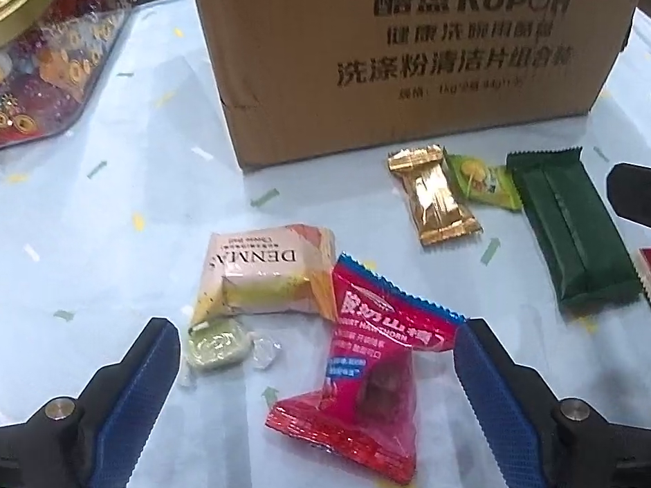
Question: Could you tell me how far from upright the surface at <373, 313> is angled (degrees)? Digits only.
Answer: 82

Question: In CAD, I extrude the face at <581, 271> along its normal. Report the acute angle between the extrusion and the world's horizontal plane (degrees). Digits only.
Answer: 85

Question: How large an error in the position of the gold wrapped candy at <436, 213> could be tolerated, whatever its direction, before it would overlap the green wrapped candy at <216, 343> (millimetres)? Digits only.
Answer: 88

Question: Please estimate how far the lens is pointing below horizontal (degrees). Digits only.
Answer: 59

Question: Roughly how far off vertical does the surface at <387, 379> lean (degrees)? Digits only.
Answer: 43

